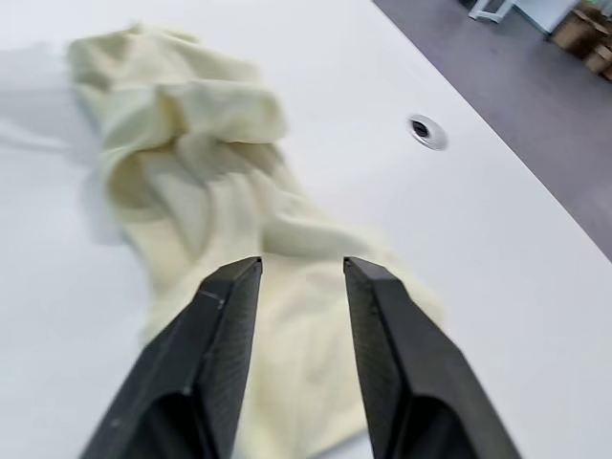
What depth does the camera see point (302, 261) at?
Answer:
20.8 centimeters
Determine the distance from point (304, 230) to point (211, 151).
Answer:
9.0 centimeters
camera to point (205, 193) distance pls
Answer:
20.2 centimeters
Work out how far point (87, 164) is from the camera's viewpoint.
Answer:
19.3 centimeters
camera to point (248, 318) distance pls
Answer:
8.4 centimeters
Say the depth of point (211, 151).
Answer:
21.4 centimeters
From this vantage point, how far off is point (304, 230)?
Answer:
21.0 centimeters
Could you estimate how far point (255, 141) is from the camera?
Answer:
21.9 centimeters
